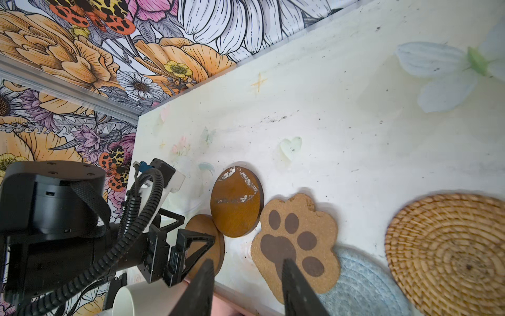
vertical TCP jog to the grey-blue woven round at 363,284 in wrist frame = 10 cm down.
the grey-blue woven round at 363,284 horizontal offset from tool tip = 12 cm right.
